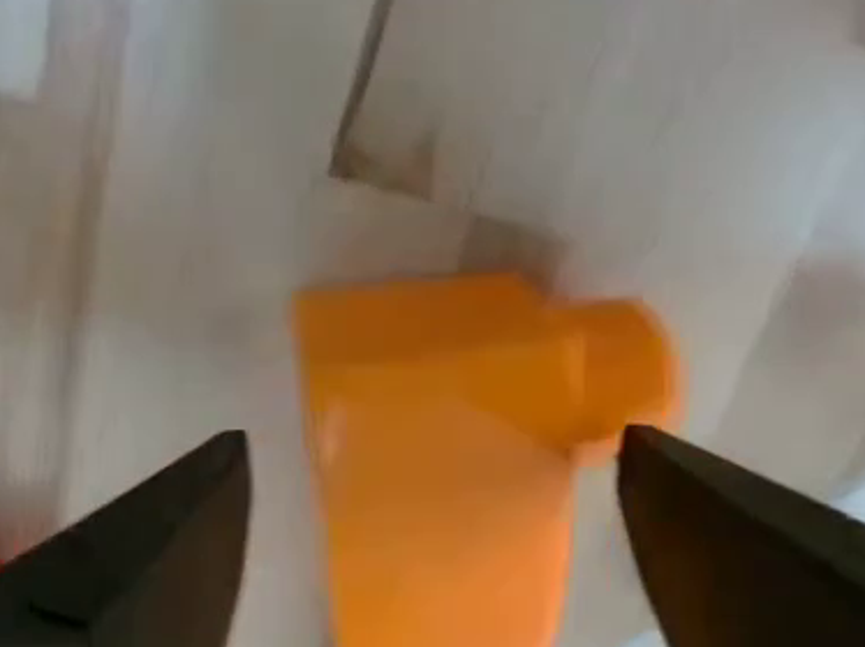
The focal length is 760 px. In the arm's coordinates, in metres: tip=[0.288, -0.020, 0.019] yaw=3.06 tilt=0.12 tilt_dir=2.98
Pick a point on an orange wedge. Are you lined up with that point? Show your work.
Orange wedge: at (461, 486)
Where the gripper would land: (451, 472)
Offset right in the image ≈ 0.000 m
Offset up in the image ≈ 0.000 m
Image right, in the arm's axes = (cos(yaw), sin(yaw)) = (cos(3.06), sin(3.06)) = (-0.997, 0.082)
Image up, in the arm's axes = (-sin(yaw), cos(yaw)) = (-0.082, -0.997)
Move = offset right · image right + offset up · image up = 0.000 · (-0.997, 0.082) + 0.000 · (-0.082, -0.997) = (0.000, 0.000) m
Target = tip + move = (0.288, -0.020) + (0.000, 0.000) = (0.288, -0.020) m
Distance to move = √(0.000² + 0.000²) = 0.000 m
Lined up (within 0.02 m)? 0.000 < 0.02, so yes
